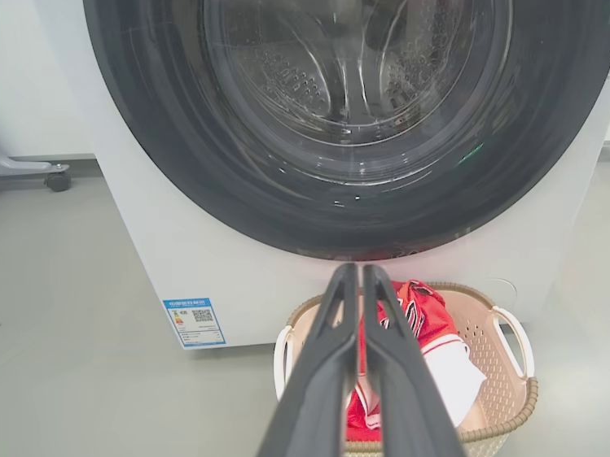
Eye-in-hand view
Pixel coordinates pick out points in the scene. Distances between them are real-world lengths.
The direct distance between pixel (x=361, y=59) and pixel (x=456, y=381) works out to 36.5 cm.
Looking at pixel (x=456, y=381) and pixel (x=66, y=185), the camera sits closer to pixel (x=456, y=381).
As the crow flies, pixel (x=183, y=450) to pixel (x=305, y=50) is 51.3 cm.
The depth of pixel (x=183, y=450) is 54.4 cm.
